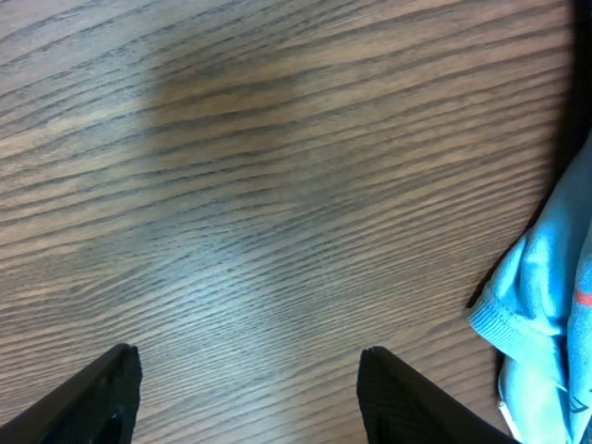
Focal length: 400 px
Question: What left-right shift would put the TCP in line with the cloth at x=551, y=308? Spell it out.
Answer: right by fifteen centimetres

Question: Project the fingertip-to-cloth at x=551, y=308 vector onto the approach axis: how long is it? Spell it out.
Answer: nine centimetres

